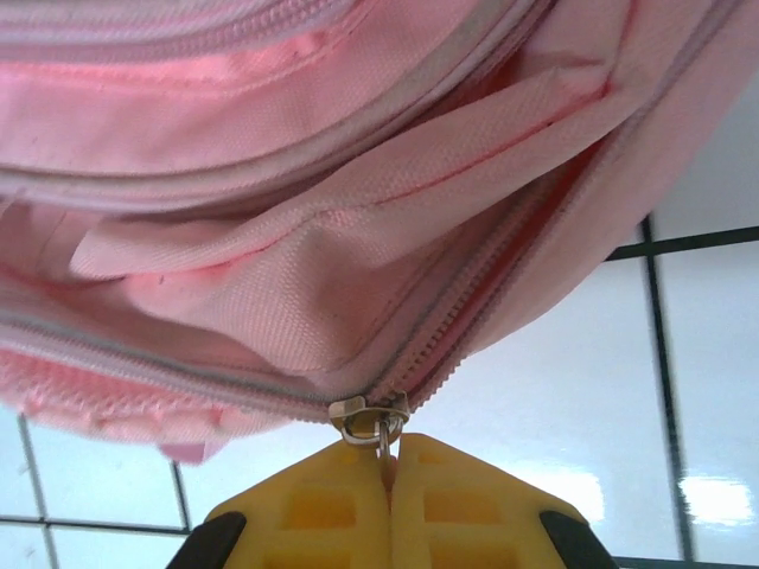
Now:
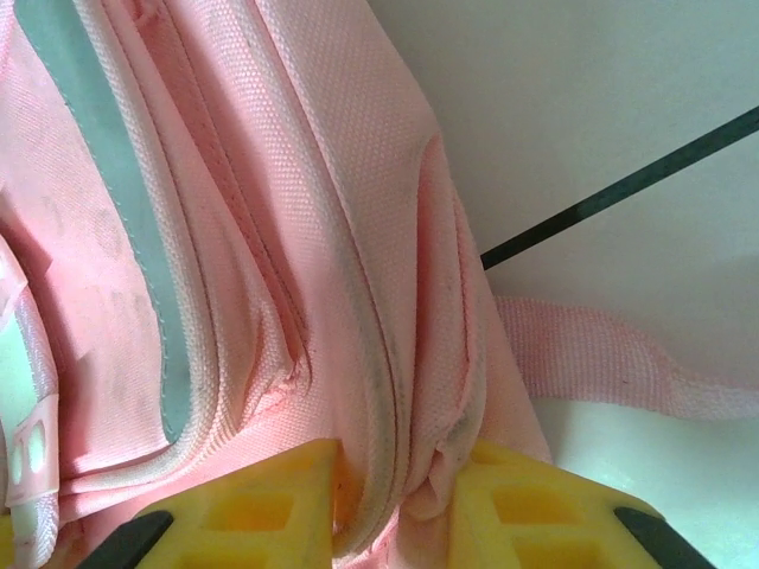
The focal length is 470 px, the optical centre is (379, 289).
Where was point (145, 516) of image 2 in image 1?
on the gripper
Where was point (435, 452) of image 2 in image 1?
moved
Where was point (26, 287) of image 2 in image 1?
out of view
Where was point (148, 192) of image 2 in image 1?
out of view
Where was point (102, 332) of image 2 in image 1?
out of view
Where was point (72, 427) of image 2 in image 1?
out of view
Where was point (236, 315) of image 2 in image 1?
out of view
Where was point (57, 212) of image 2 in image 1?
out of view
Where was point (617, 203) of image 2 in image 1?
out of view
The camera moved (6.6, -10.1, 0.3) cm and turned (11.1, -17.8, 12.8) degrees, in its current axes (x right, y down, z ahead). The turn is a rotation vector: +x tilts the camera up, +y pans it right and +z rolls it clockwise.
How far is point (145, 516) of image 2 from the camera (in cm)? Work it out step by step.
Same point in image 1: it moves with the camera, so can't triangulate
Depth ≈ 6.3 cm
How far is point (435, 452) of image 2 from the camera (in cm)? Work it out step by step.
Same point in image 1: it moved, so can't triangulate
Depth ≈ 7.4 cm
